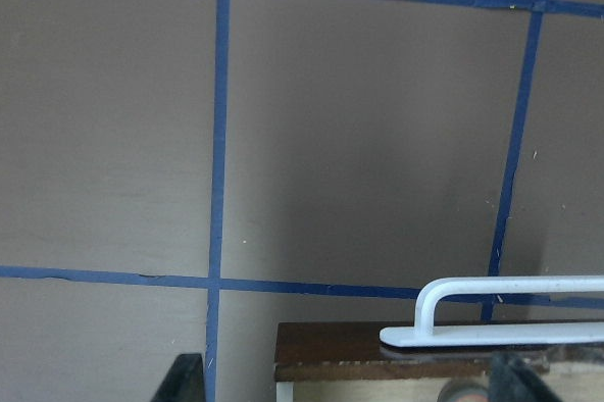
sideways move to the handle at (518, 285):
Right by 10.2 cm
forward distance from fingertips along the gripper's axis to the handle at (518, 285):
11.1 cm
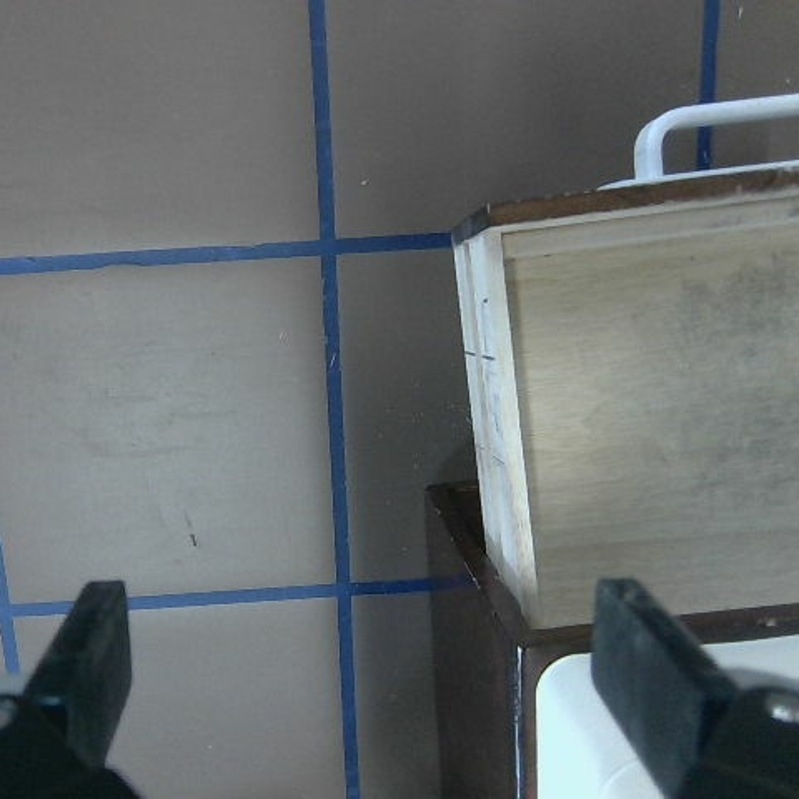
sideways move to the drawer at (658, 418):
Right by 16.5 cm
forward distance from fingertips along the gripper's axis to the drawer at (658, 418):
24.6 cm
